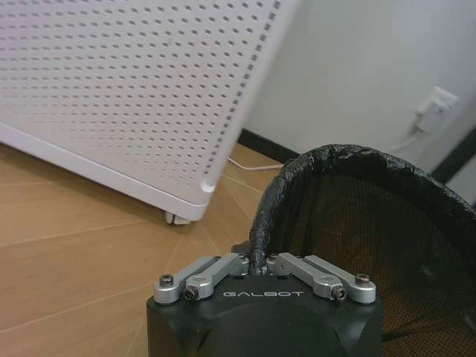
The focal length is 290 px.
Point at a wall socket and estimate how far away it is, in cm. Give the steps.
Pixel: (433, 109)
Opposite edges: (423, 101), (445, 118)
Apparent size = sqrt((445 - 423)^2 + (118 - 101)^2) = 28 px
Real size ≈ 8.3 cm
Distance from the camera = focal length * real size / apparent size = 290 * 8.3 / 28 = 86.0 cm
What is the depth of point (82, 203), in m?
0.565
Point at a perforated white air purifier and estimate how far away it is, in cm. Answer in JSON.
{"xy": [129, 93], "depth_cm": 48.5}
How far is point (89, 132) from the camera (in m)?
0.529
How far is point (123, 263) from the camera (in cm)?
50.2
